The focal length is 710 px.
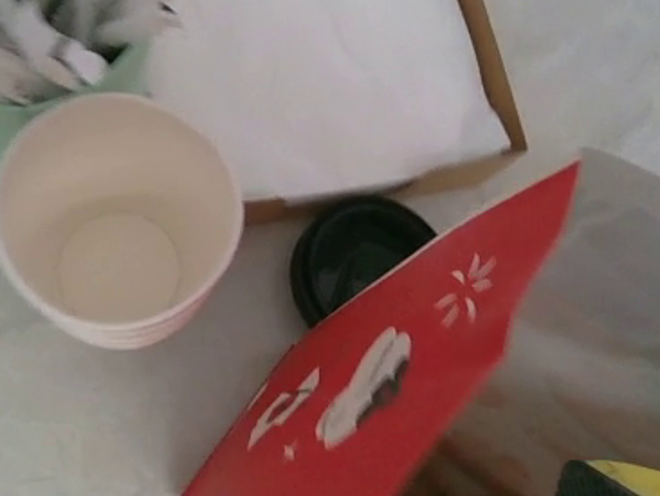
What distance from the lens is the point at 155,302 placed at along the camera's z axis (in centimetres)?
34.7

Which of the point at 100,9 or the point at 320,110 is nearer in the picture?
the point at 100,9

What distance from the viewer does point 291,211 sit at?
1.339ft

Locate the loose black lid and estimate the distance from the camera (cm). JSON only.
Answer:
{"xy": [359, 257], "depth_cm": 40.6}

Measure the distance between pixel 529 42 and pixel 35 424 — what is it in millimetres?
404

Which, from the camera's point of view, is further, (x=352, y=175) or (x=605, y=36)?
(x=605, y=36)

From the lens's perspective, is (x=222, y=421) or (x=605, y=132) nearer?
(x=222, y=421)

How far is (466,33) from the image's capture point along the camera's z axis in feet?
1.45

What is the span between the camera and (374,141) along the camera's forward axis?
0.41 metres

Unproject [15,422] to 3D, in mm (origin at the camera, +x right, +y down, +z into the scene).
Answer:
(-165, 92, 355)

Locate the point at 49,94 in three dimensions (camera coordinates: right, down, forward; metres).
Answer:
(-0.102, -0.056, 0.245)

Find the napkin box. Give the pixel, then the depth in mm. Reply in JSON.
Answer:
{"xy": [334, 13], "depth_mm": 423}

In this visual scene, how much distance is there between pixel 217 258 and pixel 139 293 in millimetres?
100

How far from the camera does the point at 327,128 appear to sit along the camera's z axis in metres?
0.40

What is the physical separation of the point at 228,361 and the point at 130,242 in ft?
0.31

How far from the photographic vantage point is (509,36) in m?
0.51

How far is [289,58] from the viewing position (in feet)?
1.34

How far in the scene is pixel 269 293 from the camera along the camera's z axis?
0.41 metres

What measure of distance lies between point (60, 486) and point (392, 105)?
0.911 feet
